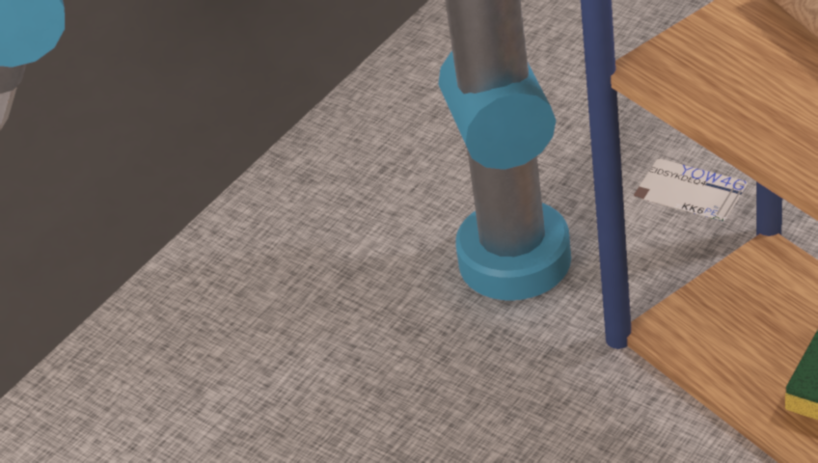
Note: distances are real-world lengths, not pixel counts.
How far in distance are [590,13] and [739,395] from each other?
0.345 m

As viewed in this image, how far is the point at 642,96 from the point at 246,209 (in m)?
0.501

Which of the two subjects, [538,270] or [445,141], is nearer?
[538,270]

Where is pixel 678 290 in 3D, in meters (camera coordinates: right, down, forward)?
(0.221, 0.049, 1.499)

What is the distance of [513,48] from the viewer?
1.378m

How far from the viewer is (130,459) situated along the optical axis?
1453 millimetres

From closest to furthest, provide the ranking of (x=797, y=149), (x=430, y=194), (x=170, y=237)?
(x=797, y=149)
(x=430, y=194)
(x=170, y=237)

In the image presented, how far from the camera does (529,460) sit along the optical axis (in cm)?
140.2

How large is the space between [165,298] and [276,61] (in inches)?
51.93

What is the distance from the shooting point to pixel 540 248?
4.986 feet

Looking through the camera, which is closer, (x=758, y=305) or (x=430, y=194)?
(x=758, y=305)

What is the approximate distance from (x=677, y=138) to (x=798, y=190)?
477 millimetres

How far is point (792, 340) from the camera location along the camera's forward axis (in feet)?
4.740

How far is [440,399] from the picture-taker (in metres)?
1.459

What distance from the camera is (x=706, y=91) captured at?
4.139ft

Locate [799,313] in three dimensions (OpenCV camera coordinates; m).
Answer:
(0.312, 0.065, 1.465)

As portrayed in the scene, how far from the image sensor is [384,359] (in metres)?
1.498
